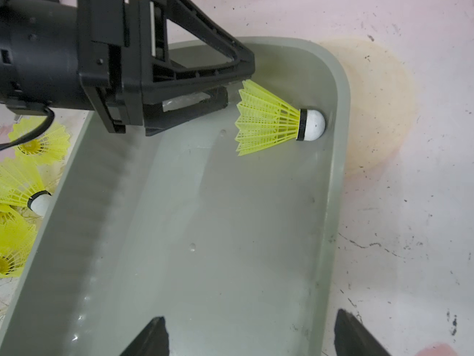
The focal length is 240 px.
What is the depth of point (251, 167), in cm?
24.4
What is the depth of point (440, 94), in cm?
21.3
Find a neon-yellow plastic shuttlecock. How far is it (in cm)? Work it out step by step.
Position in the image: (6, 240)
Edges: (4, 223), (10, 276)
Apparent size = √((10 - 4)² + (276 - 223)²) = 53 px
Physical size ≈ 6.1 cm
Distance = focal length × physical size / apparent size = 240 × 6.1 / 53 = 27.6 cm
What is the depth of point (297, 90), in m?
0.23
